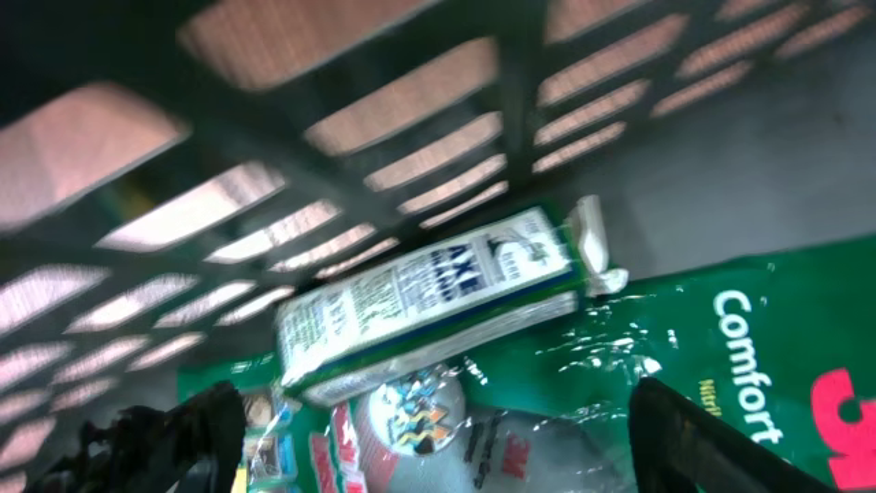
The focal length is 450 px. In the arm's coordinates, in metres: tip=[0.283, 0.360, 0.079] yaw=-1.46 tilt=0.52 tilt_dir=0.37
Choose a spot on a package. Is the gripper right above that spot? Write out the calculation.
Package: pixel (487, 282)
Where the gripper would land: (457, 361)
Gap right in the picture ≈ 0.010 m
Gap up in the picture ≈ 0.026 m
Picture right, in the arm's axes = (cos(yaw), sin(yaw)) = (cos(-1.46), sin(-1.46)) = (0.111, -0.994)
Picture up, in the arm's axes = (-sin(yaw), cos(yaw)) = (0.994, 0.111)
Move = gap right * picture right + gap up * picture up = 0.010 * (0.111, -0.994) + 0.026 * (0.994, 0.111) = (0.027, -0.007) m
Target = tip + move = (0.283, 0.360) + (0.027, -0.007) = (0.310, 0.353) m
Distance to move = sqrt(0.027^2 + (-0.007)^2) = 0.028 m
Lined up (within 0.02 m)? 0.028 >= 0.02, so no
